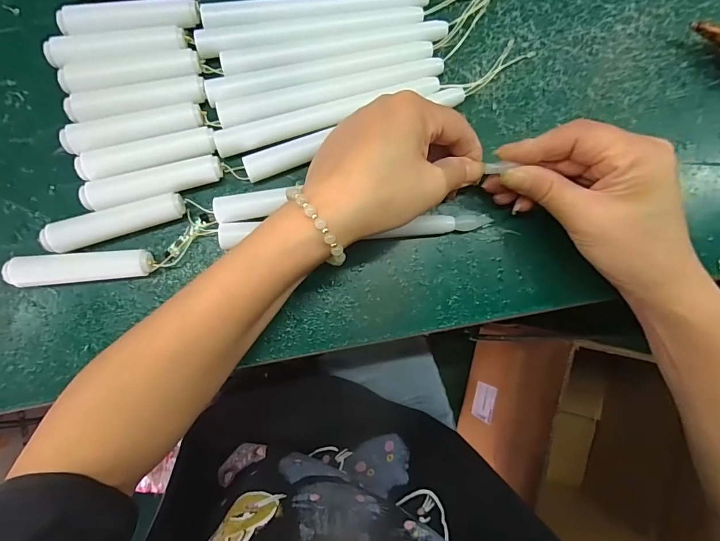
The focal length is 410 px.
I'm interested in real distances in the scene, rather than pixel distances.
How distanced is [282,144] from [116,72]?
0.378 feet

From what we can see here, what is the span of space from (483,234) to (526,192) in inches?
1.58

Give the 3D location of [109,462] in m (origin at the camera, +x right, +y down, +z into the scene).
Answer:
(-0.129, 0.098, 0.198)

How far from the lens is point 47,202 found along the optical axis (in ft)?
0.861

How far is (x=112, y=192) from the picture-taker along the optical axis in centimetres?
25.3

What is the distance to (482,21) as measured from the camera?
0.290m

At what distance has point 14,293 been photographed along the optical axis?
0.258m

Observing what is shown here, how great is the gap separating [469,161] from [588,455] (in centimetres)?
57.7

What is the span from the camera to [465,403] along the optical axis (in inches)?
40.29

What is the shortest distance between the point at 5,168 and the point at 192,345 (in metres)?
0.195

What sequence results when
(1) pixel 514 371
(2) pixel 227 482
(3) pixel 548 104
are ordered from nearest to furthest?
(3) pixel 548 104 → (2) pixel 227 482 → (1) pixel 514 371

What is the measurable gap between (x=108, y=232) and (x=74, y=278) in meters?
0.042

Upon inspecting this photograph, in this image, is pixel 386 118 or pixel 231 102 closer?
pixel 386 118

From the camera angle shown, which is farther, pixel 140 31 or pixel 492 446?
pixel 492 446

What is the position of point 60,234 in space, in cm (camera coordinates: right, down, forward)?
(-19.2, -2.3, 24.8)

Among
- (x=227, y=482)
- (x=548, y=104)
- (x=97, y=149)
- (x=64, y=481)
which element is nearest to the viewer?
(x=64, y=481)

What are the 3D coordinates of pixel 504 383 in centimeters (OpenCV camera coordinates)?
(29.0, 23.1, 85.6)

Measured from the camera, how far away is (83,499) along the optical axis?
0.187m

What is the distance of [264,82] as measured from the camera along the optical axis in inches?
10.53

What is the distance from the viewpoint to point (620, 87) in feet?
0.964

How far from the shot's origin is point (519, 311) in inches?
11.04

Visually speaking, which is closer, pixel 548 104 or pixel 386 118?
pixel 386 118

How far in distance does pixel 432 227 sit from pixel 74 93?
0.245 m
